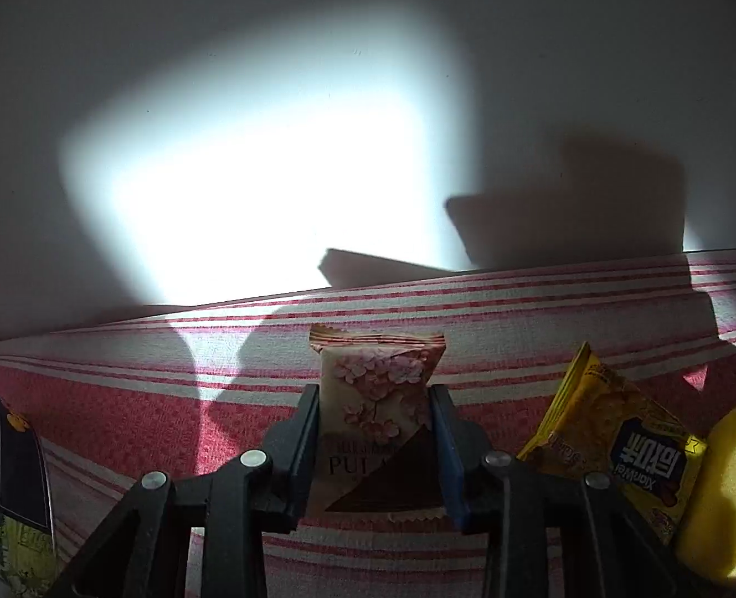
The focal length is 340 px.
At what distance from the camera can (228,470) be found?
0.068 metres

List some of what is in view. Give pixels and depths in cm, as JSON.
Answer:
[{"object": "pink cherry-blossom snack packet", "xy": [377, 412], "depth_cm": 10.1}, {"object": "yellow snack packet", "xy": [618, 440], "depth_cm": 8.2}]

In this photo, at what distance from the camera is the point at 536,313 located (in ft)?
0.514

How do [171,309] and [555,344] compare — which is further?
[171,309]

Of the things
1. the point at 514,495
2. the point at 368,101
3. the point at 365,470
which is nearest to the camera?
the point at 514,495

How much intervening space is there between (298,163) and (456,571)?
17.6 centimetres

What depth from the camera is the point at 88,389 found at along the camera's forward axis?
6.96 inches

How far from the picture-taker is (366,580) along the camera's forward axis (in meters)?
0.090

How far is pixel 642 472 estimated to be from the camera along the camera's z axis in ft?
0.245

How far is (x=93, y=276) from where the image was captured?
199 millimetres

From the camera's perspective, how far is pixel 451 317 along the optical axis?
0.166 m

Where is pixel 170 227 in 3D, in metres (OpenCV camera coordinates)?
(-0.113, -0.041, 0.170)

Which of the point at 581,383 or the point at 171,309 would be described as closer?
the point at 581,383

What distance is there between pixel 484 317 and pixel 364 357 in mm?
79

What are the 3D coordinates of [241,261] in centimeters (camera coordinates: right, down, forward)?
(-7.3, -2.2, 18.8)

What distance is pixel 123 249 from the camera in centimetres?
18.1

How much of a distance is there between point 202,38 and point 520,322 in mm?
193

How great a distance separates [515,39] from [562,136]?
0.165 ft
